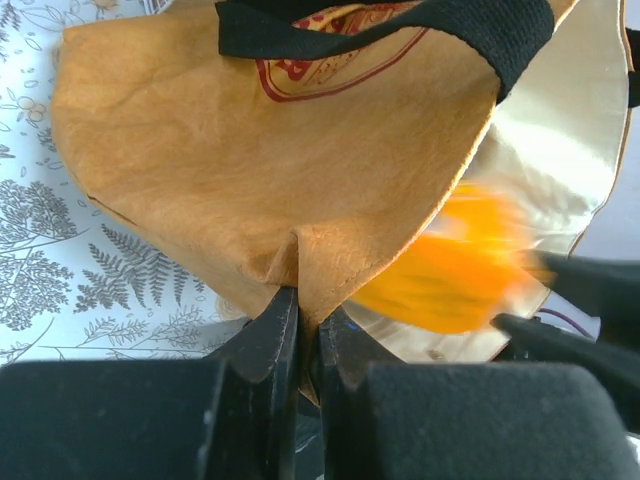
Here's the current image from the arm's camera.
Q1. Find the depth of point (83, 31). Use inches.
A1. Estimated at 10.9 in.

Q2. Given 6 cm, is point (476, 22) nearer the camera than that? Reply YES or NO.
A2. NO

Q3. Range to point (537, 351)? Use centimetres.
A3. About 20.1 cm.

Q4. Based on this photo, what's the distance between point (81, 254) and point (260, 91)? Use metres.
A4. 0.185 m or so.

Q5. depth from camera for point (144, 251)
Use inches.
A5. 13.0 in from the camera.

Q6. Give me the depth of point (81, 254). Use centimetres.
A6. 30.0 cm.

